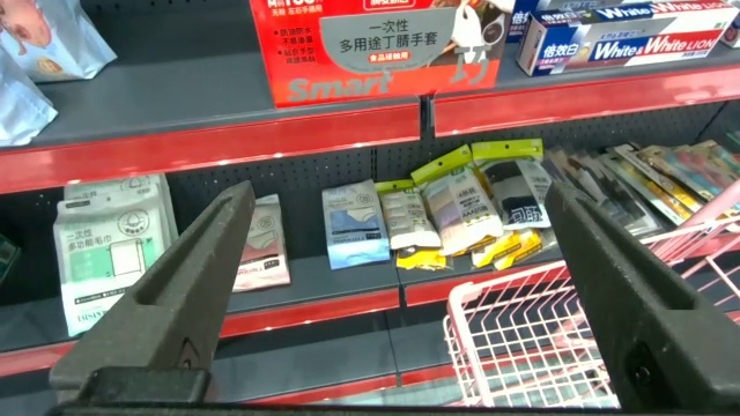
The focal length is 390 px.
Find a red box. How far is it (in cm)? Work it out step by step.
Location: (353, 50)
Edges: (263, 53), (501, 53)
Size in the image = 501 - 263 = 238 px
True size ≈ 22.4 cm
Distance = focal length · true size / size in the image = 390 · 22.4 / 238 = 36.7 cm
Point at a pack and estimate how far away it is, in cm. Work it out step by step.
Location: (359, 246)
Edges: (325, 229), (381, 219)
Size in the image = √((381 - 325)² + (229 - 219)²) = 57 px
True size ≈ 11.1 cm
Distance = focal length · true size / size in the image = 390 · 11.1 / 57 = 75.9 cm
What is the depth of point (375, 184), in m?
0.855
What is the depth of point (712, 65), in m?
0.443
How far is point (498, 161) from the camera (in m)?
0.810
